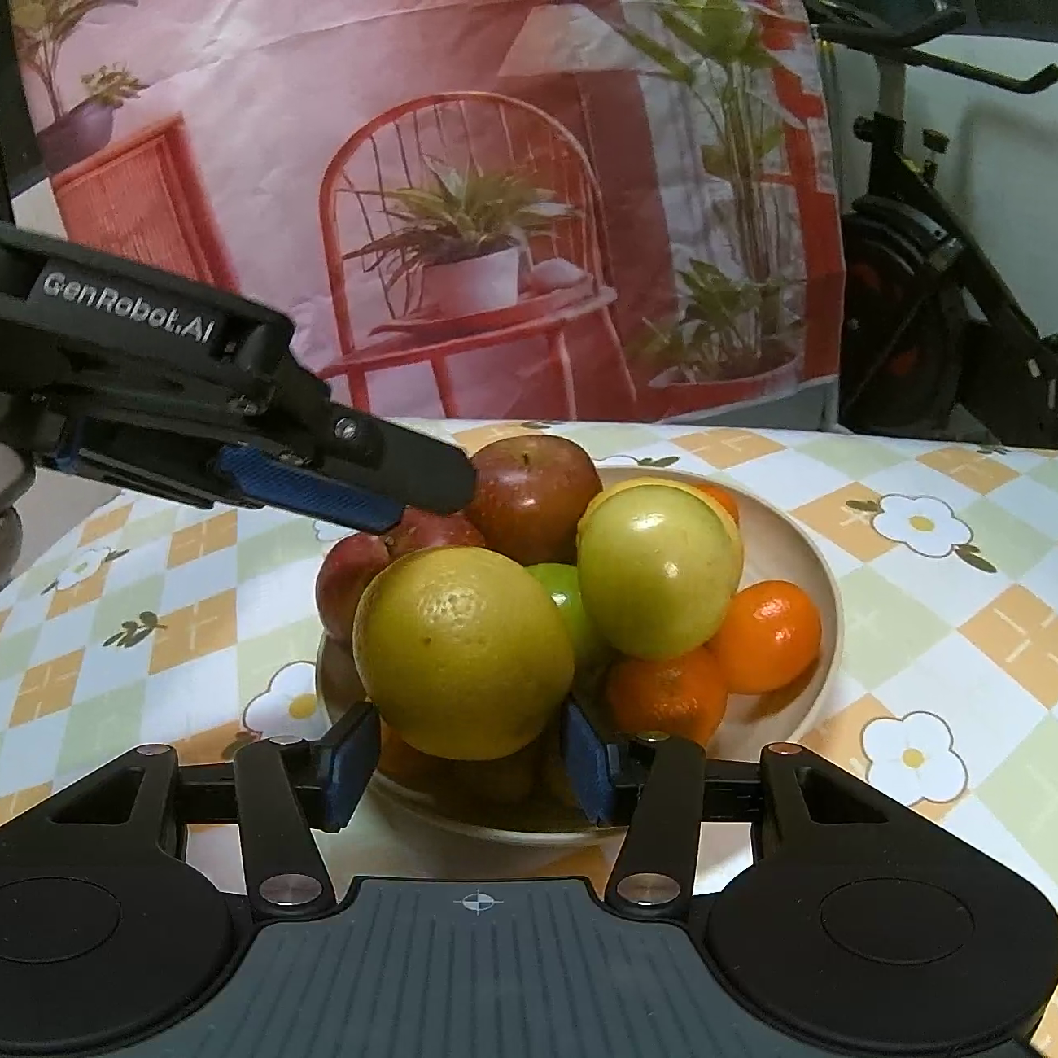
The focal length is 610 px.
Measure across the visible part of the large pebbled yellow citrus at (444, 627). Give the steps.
True span ≈ 5.6 cm
Edges: (394, 561), (531, 741)
Span in pixels = √((531 - 394)² + (741 - 561)²) = 226 px
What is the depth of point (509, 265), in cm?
79.0
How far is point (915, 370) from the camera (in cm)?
89.1
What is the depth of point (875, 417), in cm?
103.8
